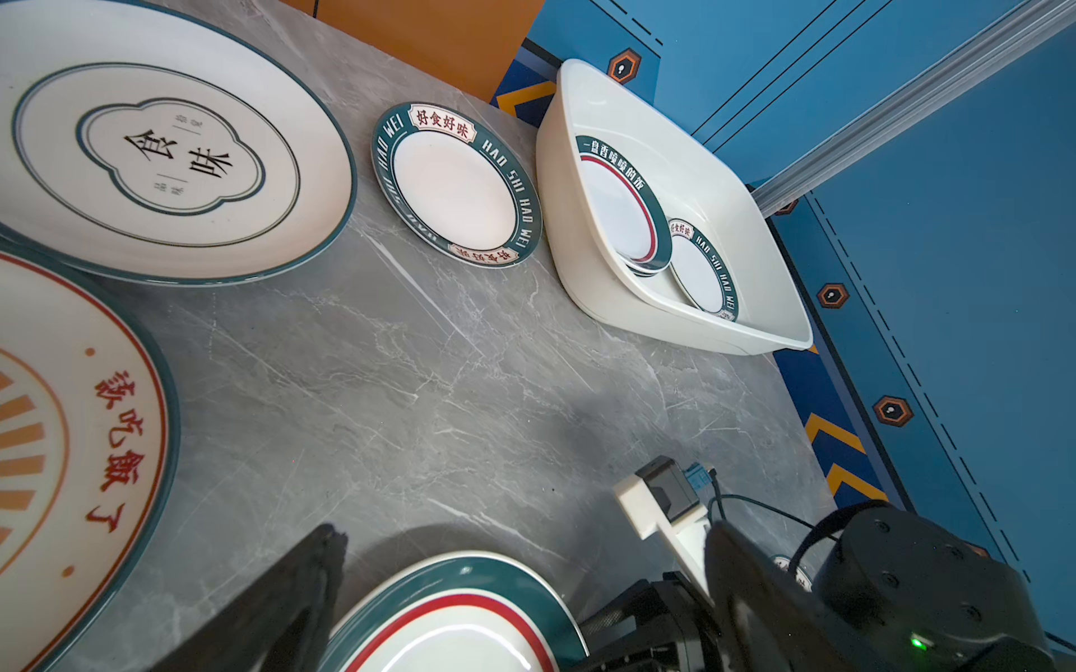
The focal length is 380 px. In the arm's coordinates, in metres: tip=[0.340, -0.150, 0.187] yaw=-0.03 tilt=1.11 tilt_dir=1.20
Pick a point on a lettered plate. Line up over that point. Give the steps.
Lettered plate: pixel (465, 612)
Spot straight below the gripper: (351, 562)
Gap right in the picture ~ 0.073 m
Gap up in the picture ~ -0.025 m
Picture right, in the arm's axes = (cos(yaw), sin(yaw)) = (cos(-0.03), sin(-0.03)) = (1.000, -0.030)
Picture up, in the arm's axes = (-sin(yaw), cos(yaw)) = (0.030, 1.000)
Move = gap right * picture right + gap up * picture up = 0.073 * (1.000, -0.030) + (-0.025) * (0.030, 1.000) = (0.072, -0.027) m
Goal = tip + move = (0.340, -0.150) + (0.072, -0.027) = (0.412, -0.177) m
Length of the move = sqrt(0.072**2 + (-0.027)**2) = 0.077 m
Lined up before the move (within 0.02 m)? 0.077 >= 0.02, so no
